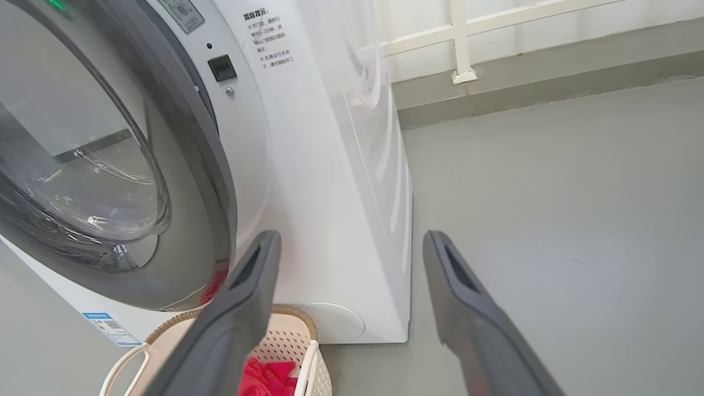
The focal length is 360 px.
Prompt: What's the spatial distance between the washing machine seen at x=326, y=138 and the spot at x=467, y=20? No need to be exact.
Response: It's about 1042 mm.

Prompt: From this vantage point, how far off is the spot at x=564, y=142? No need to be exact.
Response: Estimated at 949 mm.

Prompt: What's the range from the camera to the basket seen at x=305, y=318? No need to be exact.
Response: About 505 mm.

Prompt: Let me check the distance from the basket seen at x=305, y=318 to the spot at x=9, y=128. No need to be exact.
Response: 464 mm

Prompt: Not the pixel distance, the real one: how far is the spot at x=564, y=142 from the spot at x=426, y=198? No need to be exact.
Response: The distance is about 392 mm.

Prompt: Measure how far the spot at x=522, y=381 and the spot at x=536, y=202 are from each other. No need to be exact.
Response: Roughly 820 mm.

